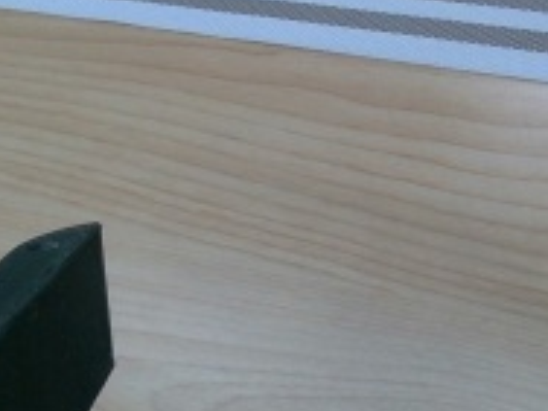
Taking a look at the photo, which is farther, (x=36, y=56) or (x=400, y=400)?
(x=36, y=56)

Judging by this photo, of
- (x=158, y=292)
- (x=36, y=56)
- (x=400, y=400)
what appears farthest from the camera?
(x=36, y=56)

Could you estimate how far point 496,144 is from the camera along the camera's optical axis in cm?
19.3

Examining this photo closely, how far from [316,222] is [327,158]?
25 mm

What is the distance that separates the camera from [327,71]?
0.726 ft

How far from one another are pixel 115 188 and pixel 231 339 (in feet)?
0.219

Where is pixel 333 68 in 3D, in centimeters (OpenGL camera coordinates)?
(2.1, 4.8, -22.2)

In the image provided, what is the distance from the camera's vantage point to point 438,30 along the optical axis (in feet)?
0.747

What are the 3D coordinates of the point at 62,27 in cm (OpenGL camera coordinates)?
(-8.3, 7.0, -25.6)

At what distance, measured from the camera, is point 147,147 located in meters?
0.210

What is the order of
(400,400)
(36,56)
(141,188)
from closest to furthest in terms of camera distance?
(400,400)
(141,188)
(36,56)

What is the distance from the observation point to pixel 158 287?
17.7 centimetres

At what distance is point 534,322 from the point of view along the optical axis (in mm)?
156

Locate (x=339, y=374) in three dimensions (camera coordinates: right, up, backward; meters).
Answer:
(0.016, -0.042, -0.154)

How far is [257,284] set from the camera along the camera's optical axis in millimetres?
173

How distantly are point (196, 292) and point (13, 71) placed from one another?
127mm

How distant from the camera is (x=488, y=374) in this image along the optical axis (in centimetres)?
14.9

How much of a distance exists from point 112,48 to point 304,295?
132mm

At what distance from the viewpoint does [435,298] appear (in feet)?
0.536

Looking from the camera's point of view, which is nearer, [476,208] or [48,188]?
[476,208]

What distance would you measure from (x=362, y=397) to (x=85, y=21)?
0.610 ft

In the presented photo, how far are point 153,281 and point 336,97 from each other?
0.087m
